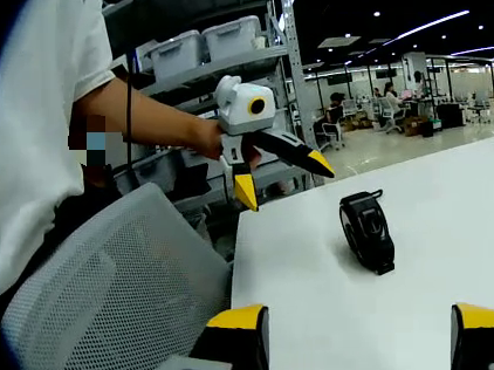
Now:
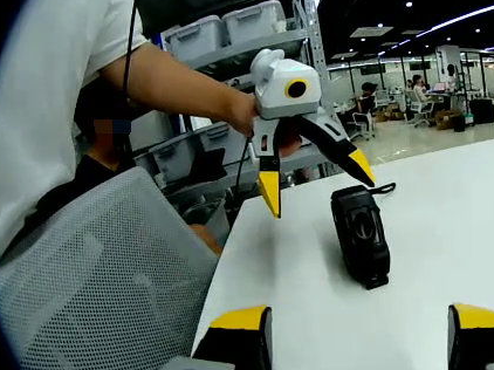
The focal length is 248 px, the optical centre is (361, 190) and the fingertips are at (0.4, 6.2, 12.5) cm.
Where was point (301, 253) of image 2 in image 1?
[312, 253]
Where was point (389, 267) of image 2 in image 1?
[393, 255]
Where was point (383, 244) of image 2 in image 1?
[387, 237]
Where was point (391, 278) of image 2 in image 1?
[395, 265]
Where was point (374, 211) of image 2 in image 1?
[379, 211]
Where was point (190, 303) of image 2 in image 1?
[211, 310]
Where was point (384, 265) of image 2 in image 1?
[389, 254]
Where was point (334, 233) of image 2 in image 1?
[340, 234]
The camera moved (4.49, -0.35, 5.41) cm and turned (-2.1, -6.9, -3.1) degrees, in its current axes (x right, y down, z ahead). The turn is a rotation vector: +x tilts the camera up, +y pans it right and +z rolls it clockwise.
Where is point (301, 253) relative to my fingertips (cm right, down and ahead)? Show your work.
Same point in image 1: (312, 253)
Lens distortion: small
With the camera's turn undone = (312, 253) rotated by (2.1, 6.9, 3.1) degrees = (340, 241)
Parallax in x = 340 − 301 = 39 px
Pixels from centre = 340 − 361 = -21 px
Depth = (focal length × move right − pixels from centre × move ahead) ÷ parallax = (248 × 4.49 − (-21) × 5.41) ÷ 39 = (1113.52 − (-113.61)) ÷ 39 = 1227.13 ÷ 39 = 31.5 cm
Right of the camera ≈ -8.0 cm
Down from the camera ≈ 8.4 cm
From the fingertips = (right, down, depth) − fingertips = (-8.0, 8.4, 31.5) − (0.4, 6.2, 12.5) = (-8.4, 2.2, 19.0) cm
Between the fingers? no
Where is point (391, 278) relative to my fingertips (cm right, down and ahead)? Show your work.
Same point in image 1: (395, 265)
Lens distortion: small
With the camera's turn undone = (395, 265) rotated by (2.1, 6.9, 3.1) degrees = (422, 259)
Parallax in x = 422 − 391 = 31 px
Pixels from centre = 422 − 361 = 61 px
Depth = (focal length × move right − pixels from centre × move ahead) ÷ parallax = (248 × 4.49 − 61 × 5.41) ÷ 31 = (1113.52 − 330.01) ÷ 31 = 783.51 ÷ 31 = 25.3 cm
Right of the camera ≈ 3.3 cm
Down from the camera ≈ 9.4 cm
From the fingertips = (right, down, depth) − fingertips = (3.3, 9.4, 25.3) − (0.4, 6.2, 12.5) = (2.9, 3.2, 12.8) cm
Between the fingers? no
